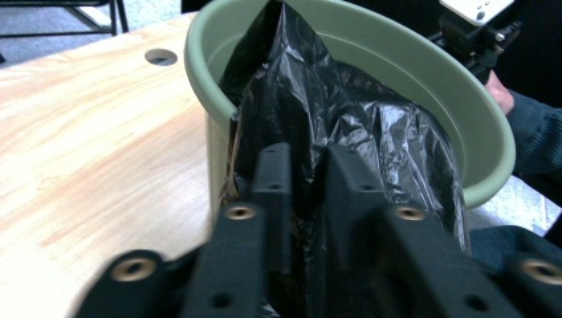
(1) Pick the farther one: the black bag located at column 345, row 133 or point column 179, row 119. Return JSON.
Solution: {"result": "point column 179, row 119"}
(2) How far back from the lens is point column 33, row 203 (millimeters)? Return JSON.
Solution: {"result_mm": 274}
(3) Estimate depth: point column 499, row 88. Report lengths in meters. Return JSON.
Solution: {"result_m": 0.328}
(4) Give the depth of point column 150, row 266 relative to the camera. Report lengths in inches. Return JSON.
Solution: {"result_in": 2.4}
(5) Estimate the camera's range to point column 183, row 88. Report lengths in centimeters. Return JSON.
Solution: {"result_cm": 43.2}
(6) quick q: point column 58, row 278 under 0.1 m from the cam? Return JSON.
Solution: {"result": false}
